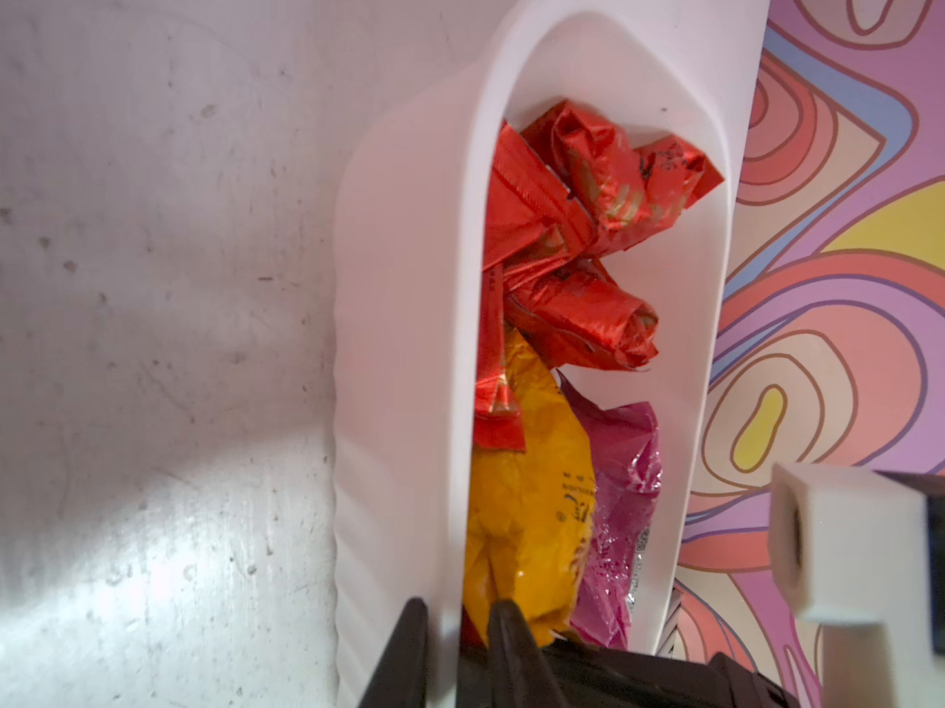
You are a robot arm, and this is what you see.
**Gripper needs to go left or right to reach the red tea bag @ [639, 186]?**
right

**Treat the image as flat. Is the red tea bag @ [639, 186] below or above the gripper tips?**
above

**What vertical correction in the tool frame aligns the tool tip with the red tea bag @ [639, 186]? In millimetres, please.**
77 up

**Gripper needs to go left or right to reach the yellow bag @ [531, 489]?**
right

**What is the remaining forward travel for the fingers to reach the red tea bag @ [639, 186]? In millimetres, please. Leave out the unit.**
91

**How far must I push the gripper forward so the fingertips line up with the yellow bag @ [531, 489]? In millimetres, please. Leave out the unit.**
48

